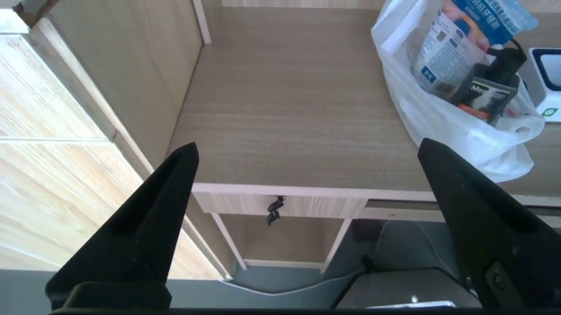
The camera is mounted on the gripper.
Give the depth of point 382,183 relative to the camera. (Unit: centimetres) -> 40.0
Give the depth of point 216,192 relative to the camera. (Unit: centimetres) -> 40.8
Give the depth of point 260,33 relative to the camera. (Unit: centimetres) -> 59.7
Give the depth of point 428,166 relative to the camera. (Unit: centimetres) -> 12.1
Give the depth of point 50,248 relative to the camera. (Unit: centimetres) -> 64.6
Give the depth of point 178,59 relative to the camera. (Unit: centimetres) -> 45.5
